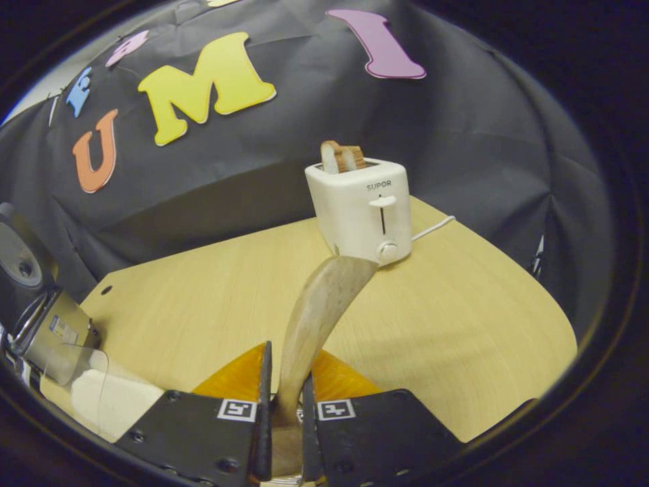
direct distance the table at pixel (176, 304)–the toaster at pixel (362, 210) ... 382 mm
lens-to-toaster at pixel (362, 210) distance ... 280 mm
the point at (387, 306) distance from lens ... 267 mm
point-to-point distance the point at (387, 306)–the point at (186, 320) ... 318 mm
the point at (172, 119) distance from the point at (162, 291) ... 504 mm
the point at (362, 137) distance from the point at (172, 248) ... 657 mm
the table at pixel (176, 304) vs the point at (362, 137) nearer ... The table at pixel (176, 304)
